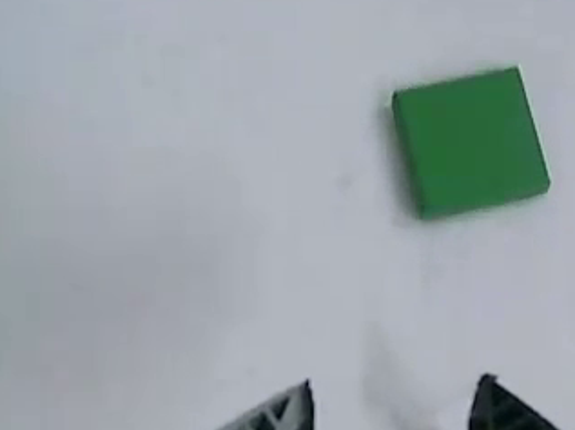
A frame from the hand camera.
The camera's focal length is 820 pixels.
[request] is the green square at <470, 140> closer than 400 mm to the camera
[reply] Yes
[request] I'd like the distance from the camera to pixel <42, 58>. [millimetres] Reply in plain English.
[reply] Pixel <42, 58> appears at a camera distance of 236 mm.
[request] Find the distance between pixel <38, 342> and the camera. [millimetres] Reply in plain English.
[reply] The camera sees pixel <38, 342> at a depth of 214 mm.
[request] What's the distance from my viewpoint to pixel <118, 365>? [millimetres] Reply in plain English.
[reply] The range from the camera to pixel <118, 365> is 210 mm.
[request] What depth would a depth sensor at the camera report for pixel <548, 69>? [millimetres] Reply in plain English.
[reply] Measured from the camera, pixel <548, 69> is 226 mm away.
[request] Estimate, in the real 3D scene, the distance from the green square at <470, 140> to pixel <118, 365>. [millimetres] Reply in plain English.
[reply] As the crow flies, the green square at <470, 140> to pixel <118, 365> is 109 mm.
